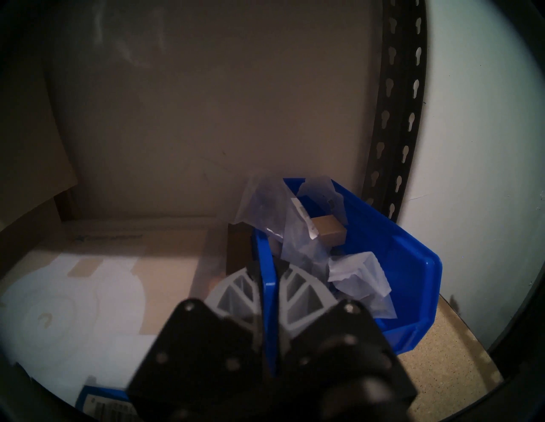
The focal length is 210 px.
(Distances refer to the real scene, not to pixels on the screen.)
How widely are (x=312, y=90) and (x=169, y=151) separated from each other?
0.19 m

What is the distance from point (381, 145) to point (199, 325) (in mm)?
276

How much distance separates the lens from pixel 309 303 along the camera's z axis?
80mm

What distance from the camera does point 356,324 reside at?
0.06m

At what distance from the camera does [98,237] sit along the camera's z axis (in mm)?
175

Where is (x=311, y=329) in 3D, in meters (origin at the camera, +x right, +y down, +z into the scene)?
(0.013, 0.038, 0.063)

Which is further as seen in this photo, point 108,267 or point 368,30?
point 368,30

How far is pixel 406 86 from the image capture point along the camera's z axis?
0.21 m

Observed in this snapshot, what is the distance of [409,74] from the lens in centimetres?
20.3

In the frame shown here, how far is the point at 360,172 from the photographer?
279 millimetres

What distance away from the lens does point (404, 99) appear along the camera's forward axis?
21.7 centimetres

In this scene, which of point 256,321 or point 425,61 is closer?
point 256,321

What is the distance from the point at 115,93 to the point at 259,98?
17.6 cm

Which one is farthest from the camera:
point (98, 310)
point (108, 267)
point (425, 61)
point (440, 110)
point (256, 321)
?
point (440, 110)

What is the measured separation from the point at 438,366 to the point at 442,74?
342 millimetres

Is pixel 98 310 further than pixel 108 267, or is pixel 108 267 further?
pixel 108 267

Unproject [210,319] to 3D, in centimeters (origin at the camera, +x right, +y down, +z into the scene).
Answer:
(-2.1, 3.8, 6.8)

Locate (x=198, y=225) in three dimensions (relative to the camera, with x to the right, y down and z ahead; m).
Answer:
(-0.074, 0.016, 0.209)

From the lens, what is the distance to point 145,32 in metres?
0.19

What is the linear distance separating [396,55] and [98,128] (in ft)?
1.23

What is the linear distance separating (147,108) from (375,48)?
0.28 meters

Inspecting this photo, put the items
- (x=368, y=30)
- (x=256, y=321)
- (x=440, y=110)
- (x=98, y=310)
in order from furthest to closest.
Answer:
1. (x=440, y=110)
2. (x=368, y=30)
3. (x=98, y=310)
4. (x=256, y=321)

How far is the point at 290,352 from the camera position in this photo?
0.06m
